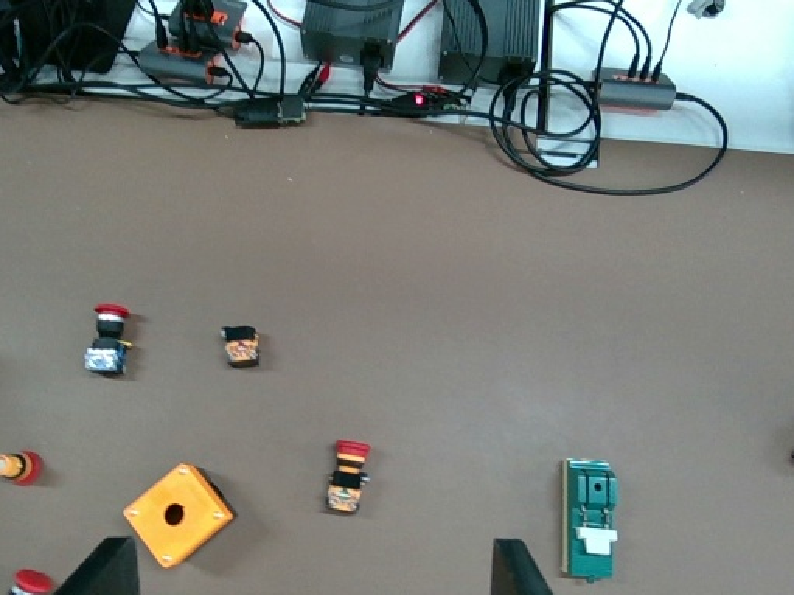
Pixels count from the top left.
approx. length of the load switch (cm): 12.1
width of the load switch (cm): 5.1
